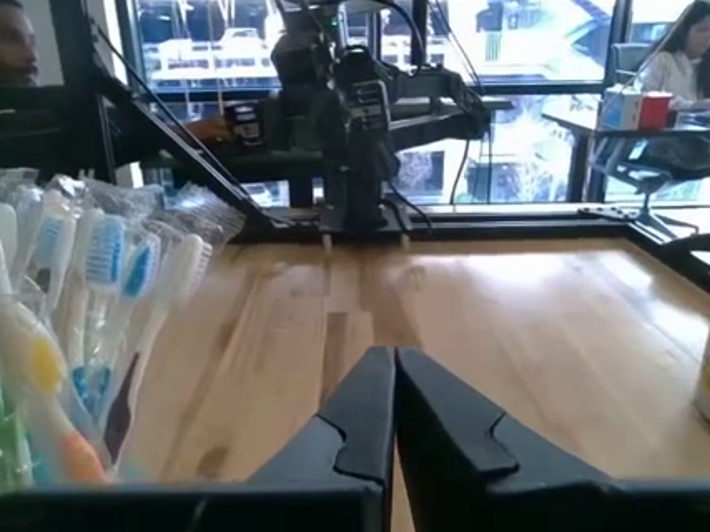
Camera-to-pixel (x=616, y=52) range (centimeters)? ~317.4 centimetres
Work out how far pixel (x=536, y=147) is from the camera's viewpoint. In centimeters, please. ~326.6 centimetres
Of pixel (x=682, y=285) and pixel (x=325, y=344), which lies nearer to the camera? pixel (x=325, y=344)
between pixel (x=100, y=70) and pixel (x=152, y=421) which is further from camera pixel (x=100, y=70)
